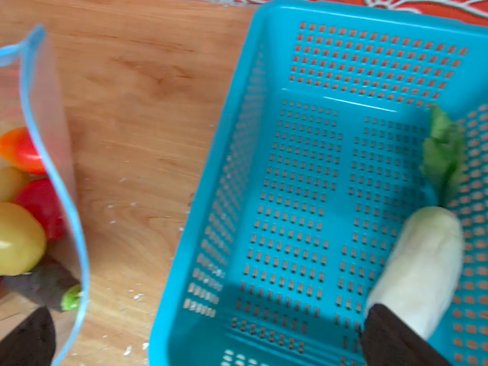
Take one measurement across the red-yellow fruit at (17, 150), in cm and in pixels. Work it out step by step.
True span: about 5.0 cm
Endpoints: (8, 131), (27, 172)
Span in the image = sqrt((27 - 8)^2 + (172 - 131)^2) = 45 px
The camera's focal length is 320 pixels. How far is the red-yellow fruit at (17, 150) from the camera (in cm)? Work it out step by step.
Distance = focal length * true span / span in the image = 320 * 5.0 / 45 = 35.6 cm
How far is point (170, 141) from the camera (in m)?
0.41
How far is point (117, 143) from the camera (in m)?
0.41
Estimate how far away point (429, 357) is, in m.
0.07
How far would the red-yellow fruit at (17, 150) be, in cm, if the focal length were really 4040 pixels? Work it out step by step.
Distance = focal length * true span / span in the image = 4040 * 5.0 / 45 = 448.9 cm
